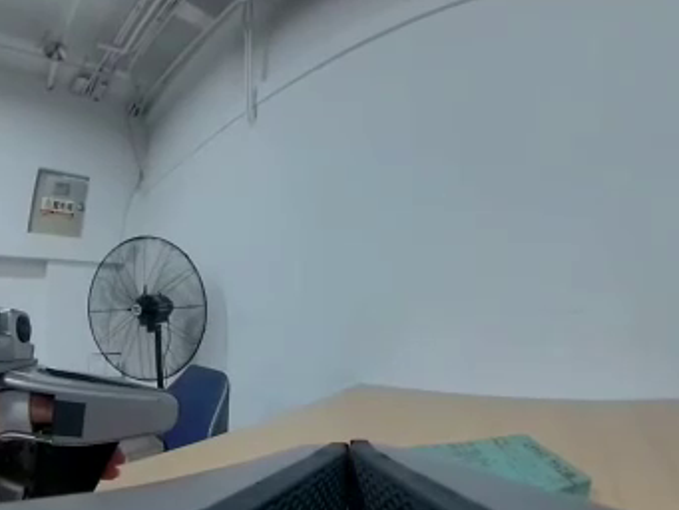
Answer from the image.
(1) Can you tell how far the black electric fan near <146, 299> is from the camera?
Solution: approx. 138 centimeters
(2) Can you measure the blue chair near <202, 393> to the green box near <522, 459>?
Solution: approx. 90 centimeters
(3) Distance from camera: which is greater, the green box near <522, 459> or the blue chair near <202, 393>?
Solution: the blue chair
